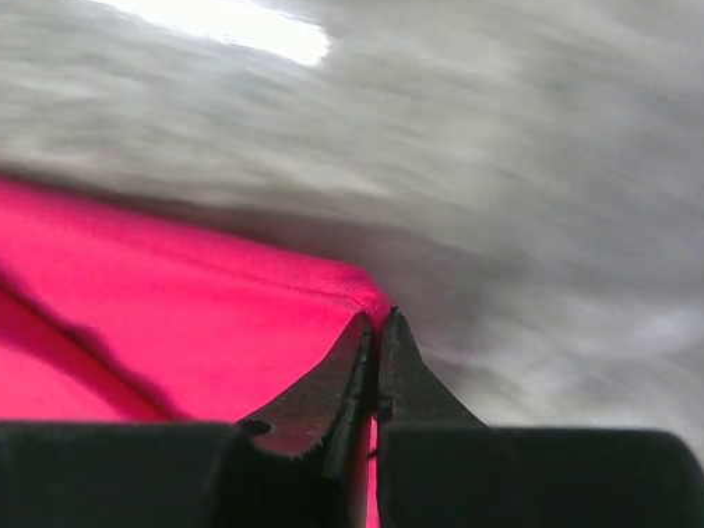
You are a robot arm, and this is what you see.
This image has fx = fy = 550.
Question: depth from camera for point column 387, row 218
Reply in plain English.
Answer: Point column 387, row 218 sits about 158 millimetres away.

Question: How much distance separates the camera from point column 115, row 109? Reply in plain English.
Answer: About 160 millimetres from the camera.

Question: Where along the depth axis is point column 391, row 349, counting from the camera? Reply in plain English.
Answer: Its depth is about 114 millimetres.

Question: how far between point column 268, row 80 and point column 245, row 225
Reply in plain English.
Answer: Best guess: 49 millimetres.

